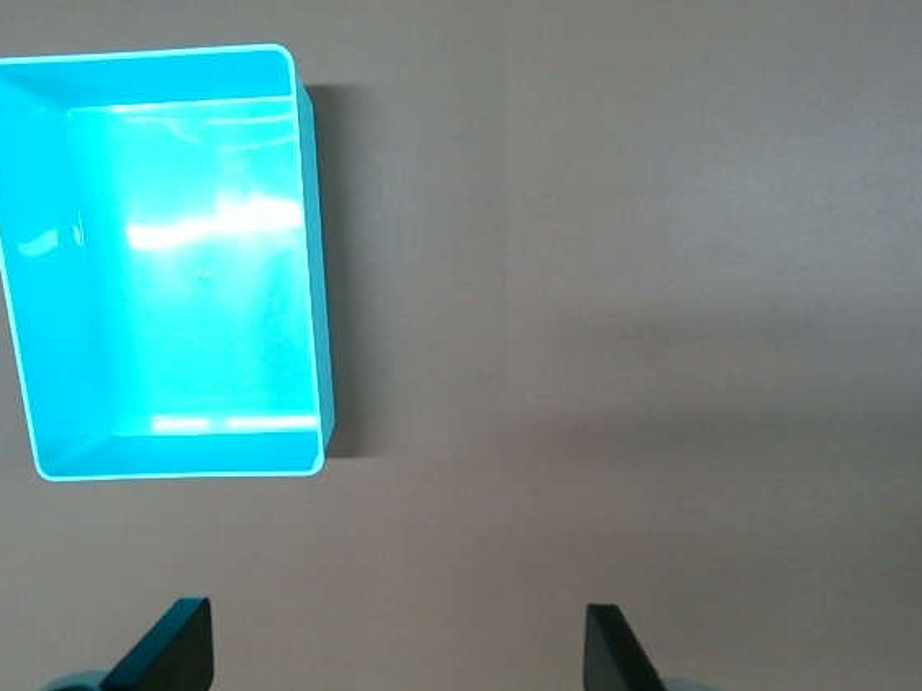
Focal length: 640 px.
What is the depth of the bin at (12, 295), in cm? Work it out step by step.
True span: about 32.3 cm
Edges: (137, 52), (165, 477)
Apparent span = sqrt((165 - 137)^2 + (477 - 52)^2) = 426 px
Distance = focal length * true span / apparent span = 640 * 32.3 / 426 = 48.5 cm
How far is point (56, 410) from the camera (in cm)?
54.0
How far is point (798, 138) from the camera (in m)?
0.542
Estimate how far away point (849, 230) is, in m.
0.557
